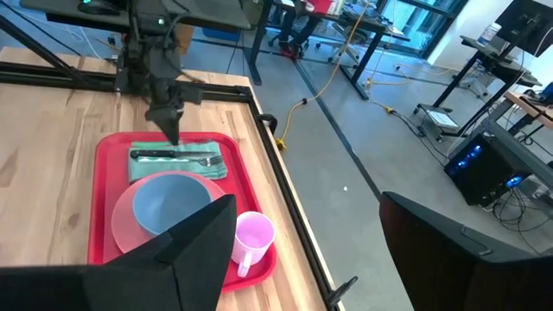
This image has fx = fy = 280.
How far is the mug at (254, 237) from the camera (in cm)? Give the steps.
Real span ≈ 10.6 cm
Opposite edges: (250, 266), (258, 213)
Span in pixels = sqrt((258 - 250)^2 + (266 - 213)^2) = 54 px
Distance from the camera = focal length * real span / span in pixels = 280 * 10.6 / 54 = 55.0 cm
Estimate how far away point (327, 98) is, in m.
3.144
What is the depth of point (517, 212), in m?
2.563
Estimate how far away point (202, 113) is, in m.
0.905
